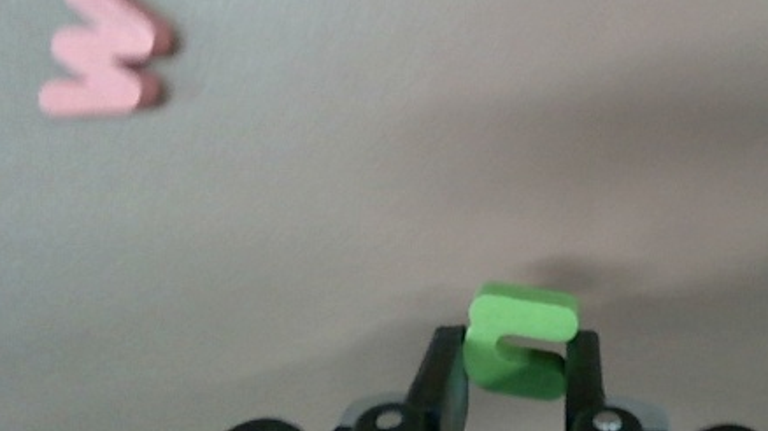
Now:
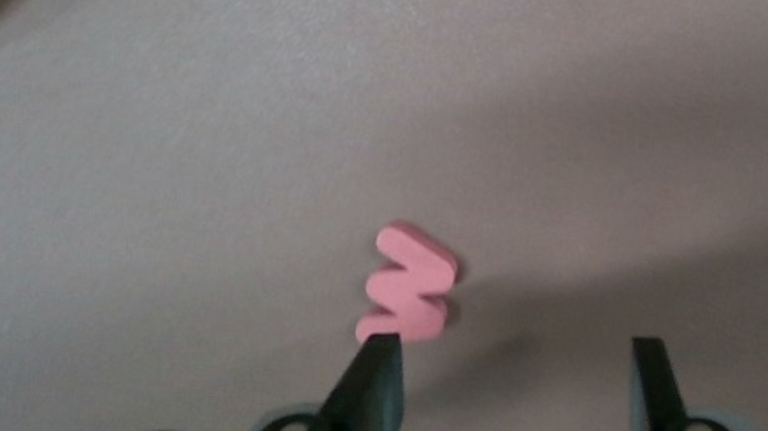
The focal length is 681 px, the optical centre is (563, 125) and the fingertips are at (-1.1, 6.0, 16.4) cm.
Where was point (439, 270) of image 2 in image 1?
[136, 37]
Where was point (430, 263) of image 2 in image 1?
[124, 26]
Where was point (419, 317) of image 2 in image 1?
[110, 87]
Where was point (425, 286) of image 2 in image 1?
[117, 51]
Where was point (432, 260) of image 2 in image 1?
[127, 22]
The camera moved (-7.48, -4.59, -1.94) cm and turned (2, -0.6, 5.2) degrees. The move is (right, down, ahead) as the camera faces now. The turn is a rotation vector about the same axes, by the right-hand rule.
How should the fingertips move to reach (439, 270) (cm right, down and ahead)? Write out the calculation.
Match in image 1: (136, 37)
Lens distortion: small
Without the rotation = (136, 37) rotated by (-2, 0.6, -5.2) degrees = (142, 100)
Disparity in x = 142 - 439 = -297 px
Pixels from centre = 142 - 563 = -421 px
Depth = (focal length × move right - pixels from centre × move ahead) / disparity = (681 × (-7.48) - (-421) × (-1.94)) / (-297) = (-5093.88 - 816.74) / (-297) = -5910.62 / (-297) = 19.9 cm
Right of the camera = (x - centre x) × depth / focal length = (439 - 563) × 19.9 / 681 = -3.6 cm
Down from the camera = (y - centre y) × depth / focal length = (270 - 125) × 19.9 / 681 = 4.2 cm
From the fingertips = (right, down, depth) - fingertips = (-3.6, 4.2, 19.9) - (-1.1, 6.0, 16.4) = (-2.5, -1.8, 3.5) cm
Between the fingers? no
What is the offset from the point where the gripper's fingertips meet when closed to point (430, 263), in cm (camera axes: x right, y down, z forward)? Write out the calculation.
Match in image 1: (124, 26)
Lens distortion: small
Without the rotation = (124, 26) rotated by (-2, 0.6, -5.2) degrees = (129, 90)
Disparity in x = 129 - 430 = -301 px
Pixels from centre = 129 - 563 = -434 px
Depth = (focal length × move right - pixels from centre × move ahead) / disparity = (681 × (-7.48) - (-434) × (-1.94)) / (-301) = (-5093.88 - 841.96) / (-301) = -5935.84 / (-301) = 19.7 cm
Right of the camera = (x - centre x) × depth / focal length = (430 - 563) × 19.7 / 681 = -3.8 cm
Down from the camera = (y - centre y) × depth / focal length = (263 - 125) × 19.7 / 681 = 4.0 cm
From the fingertips = (right, down, depth) - fingertips = (-3.8, 4.0, 19.7) - (-1.1, 6.0, 16.4) = (-2.7, -2.0, 3.3) cm
Between the fingers? no
